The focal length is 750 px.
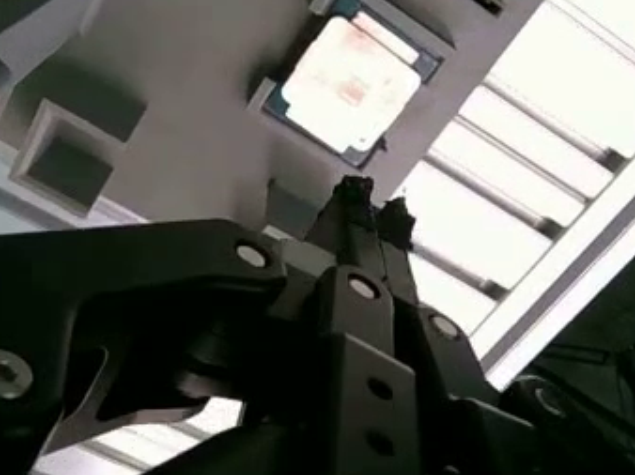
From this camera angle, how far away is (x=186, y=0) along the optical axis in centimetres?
28.9

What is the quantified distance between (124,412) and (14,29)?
0.411 feet

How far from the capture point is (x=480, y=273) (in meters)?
0.356

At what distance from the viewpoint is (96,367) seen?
9.8 centimetres

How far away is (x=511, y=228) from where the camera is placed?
344 mm

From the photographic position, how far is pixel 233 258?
11.2 centimetres

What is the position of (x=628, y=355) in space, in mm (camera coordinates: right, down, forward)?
(545, 208, 1305)

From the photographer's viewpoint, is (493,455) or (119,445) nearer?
(493,455)

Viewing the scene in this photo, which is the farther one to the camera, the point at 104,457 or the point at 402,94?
the point at 104,457

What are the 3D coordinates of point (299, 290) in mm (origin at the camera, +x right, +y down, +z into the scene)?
(-3, 9, 123)

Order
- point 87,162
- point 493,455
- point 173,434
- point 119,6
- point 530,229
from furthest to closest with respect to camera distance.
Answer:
point 173,434, point 530,229, point 87,162, point 119,6, point 493,455

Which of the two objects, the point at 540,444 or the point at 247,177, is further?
the point at 247,177

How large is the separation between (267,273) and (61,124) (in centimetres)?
22.4

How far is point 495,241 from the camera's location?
348mm

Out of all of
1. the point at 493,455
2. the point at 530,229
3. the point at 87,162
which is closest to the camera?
the point at 493,455

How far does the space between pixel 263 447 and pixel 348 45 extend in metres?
0.222

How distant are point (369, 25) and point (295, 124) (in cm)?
4.7

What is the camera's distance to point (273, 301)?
0.115 m

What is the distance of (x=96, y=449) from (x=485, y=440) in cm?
36.2

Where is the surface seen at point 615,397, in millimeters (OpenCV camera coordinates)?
(540, 290, 1345)

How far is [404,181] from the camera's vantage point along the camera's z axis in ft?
1.092

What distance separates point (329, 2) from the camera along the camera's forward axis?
27.9 centimetres

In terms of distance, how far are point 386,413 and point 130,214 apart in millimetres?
270
